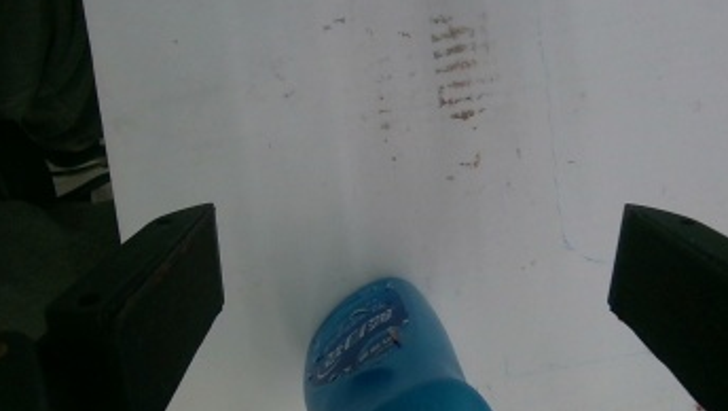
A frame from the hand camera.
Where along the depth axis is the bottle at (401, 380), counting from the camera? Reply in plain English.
From the lens, the bottle at (401, 380) is about 177 millimeters away.
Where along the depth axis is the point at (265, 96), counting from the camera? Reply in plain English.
From the lens, the point at (265, 96) is about 305 millimeters away.
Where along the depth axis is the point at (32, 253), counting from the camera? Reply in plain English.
From the lens, the point at (32, 253) is about 407 millimeters away.
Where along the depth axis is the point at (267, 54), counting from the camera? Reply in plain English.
From the lens, the point at (267, 54) is about 303 millimeters away.
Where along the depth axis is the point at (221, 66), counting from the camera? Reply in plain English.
From the lens, the point at (221, 66) is about 301 millimeters away.
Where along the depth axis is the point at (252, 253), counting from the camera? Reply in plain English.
From the lens, the point at (252, 253) is about 312 millimeters away.
